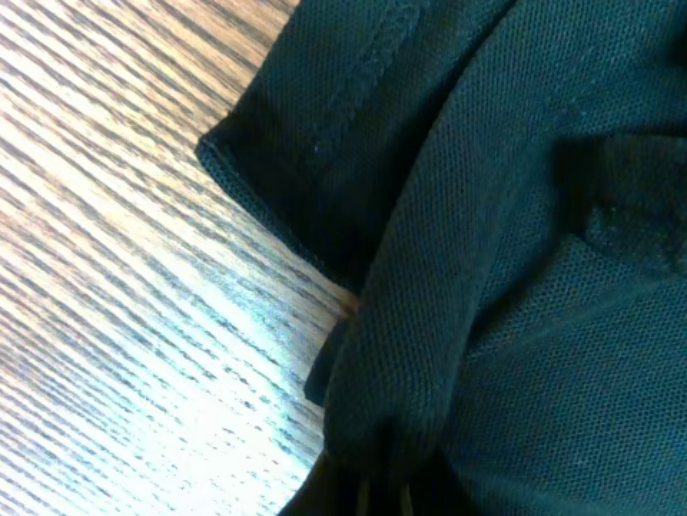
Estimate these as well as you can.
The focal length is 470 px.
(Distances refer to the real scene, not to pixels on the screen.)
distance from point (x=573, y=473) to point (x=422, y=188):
6.2 cm
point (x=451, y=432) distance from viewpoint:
8.9 cm
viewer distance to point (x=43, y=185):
9.9 cm
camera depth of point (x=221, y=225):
9.6 cm
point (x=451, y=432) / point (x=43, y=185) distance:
9.5 cm
